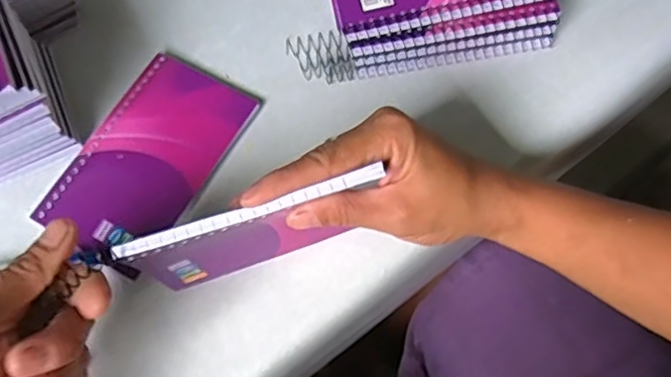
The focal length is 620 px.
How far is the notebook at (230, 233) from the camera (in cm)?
32.2
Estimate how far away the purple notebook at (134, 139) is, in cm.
38.5
